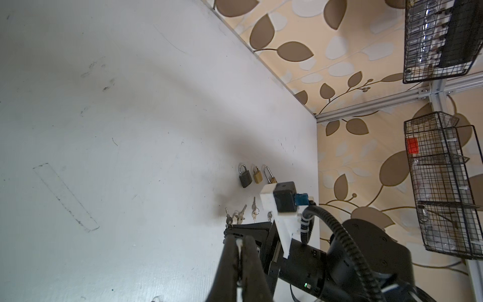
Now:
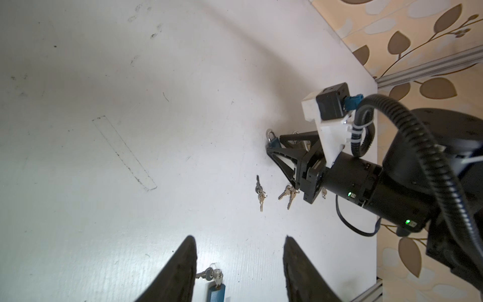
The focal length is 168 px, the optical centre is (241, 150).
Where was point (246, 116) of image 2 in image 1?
[196, 154]
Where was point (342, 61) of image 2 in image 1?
[285, 102]
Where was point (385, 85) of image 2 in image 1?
[322, 121]
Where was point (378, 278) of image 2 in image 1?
hidden
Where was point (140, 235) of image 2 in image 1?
[77, 278]
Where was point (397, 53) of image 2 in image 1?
[327, 98]
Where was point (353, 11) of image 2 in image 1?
[290, 66]
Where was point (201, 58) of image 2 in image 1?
[153, 106]
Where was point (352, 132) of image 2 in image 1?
moved
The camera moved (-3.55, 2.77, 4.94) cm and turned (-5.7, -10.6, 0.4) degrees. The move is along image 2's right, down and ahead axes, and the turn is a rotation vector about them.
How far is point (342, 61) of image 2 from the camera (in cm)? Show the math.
Match in image 1: (285, 102)
Lens distortion: small, but non-square pixels can throw off triangulation
Depth ≈ 50.8 cm
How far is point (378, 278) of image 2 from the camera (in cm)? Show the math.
Match in image 1: hidden, so can't triangulate
Depth ≈ 62.5 cm
